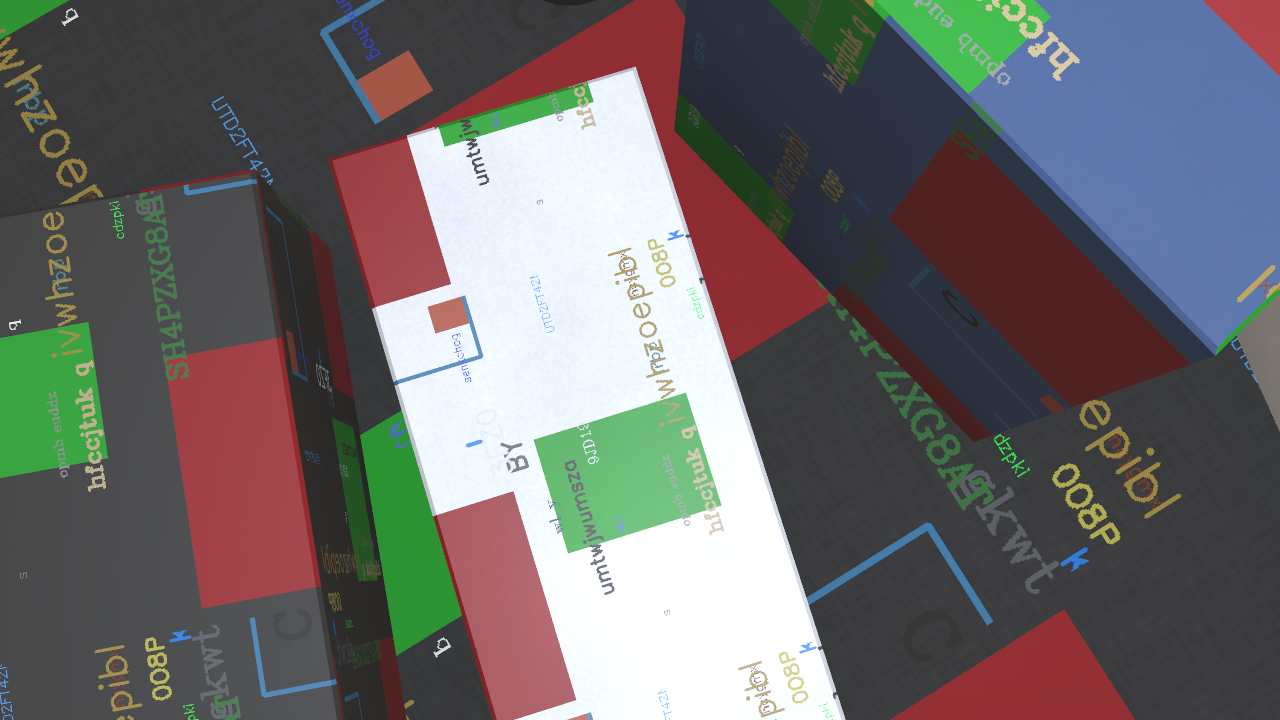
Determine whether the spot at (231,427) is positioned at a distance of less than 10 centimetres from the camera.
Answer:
No.
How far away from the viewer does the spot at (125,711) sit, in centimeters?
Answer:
28.4
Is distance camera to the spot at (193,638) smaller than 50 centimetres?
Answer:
Yes.
